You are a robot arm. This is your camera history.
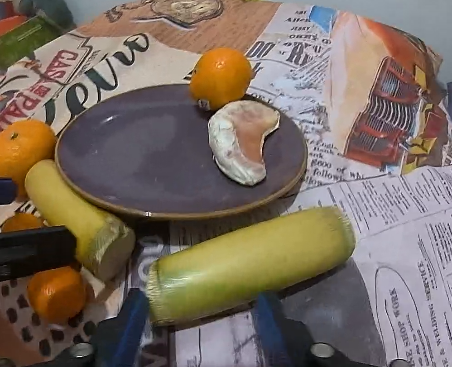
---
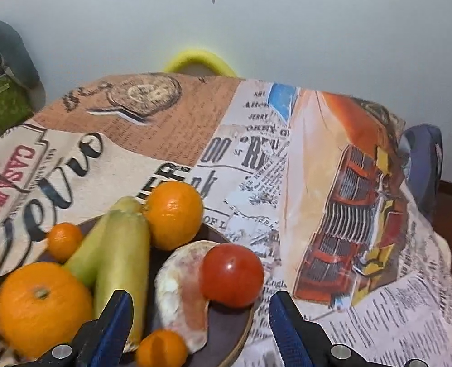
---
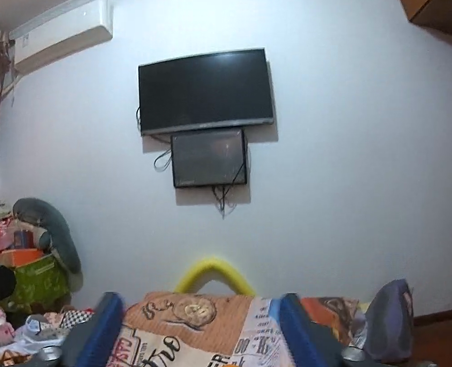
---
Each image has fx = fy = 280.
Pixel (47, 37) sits 1499 millimeters from the camera.
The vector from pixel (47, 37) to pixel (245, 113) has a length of 1502 millimeters.
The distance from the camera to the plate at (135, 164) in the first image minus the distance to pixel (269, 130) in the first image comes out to -34 millimeters.
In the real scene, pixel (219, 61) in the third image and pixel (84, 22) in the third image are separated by 957 millimeters, point to point.
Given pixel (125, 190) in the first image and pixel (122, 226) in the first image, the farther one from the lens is pixel (125, 190) in the first image.
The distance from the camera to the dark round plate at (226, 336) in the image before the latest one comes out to 175 millimeters.
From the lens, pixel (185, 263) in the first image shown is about 125 millimeters away.
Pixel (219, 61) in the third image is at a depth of 1450 millimeters.
